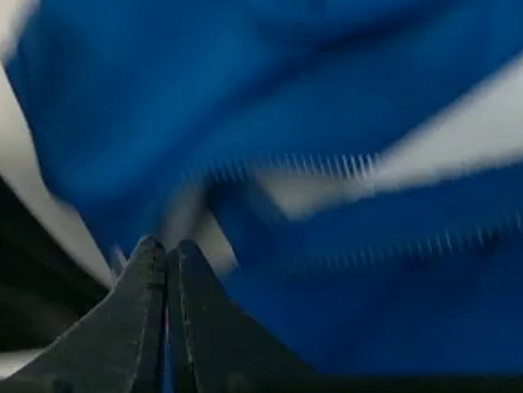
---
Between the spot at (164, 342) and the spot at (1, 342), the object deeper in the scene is the spot at (1, 342).
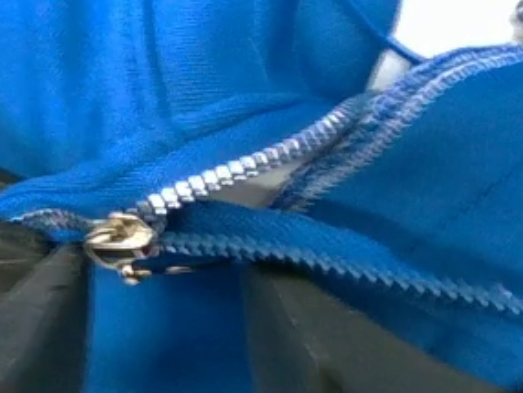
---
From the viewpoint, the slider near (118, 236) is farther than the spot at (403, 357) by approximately 4.2 centimeters.
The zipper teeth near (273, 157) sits 13.6 centimeters from the camera.
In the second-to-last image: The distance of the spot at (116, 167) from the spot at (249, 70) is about 5.7 centimeters.
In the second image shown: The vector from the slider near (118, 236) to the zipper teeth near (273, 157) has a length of 3.2 centimeters.
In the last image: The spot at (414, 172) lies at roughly 14.4 centimeters from the camera.
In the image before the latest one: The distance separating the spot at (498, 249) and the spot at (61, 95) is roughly 17.9 centimeters.
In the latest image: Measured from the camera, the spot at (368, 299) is 14.0 centimeters away.
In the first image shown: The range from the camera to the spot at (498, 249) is 21.7 centimeters.
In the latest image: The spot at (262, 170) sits 13.5 centimeters from the camera.
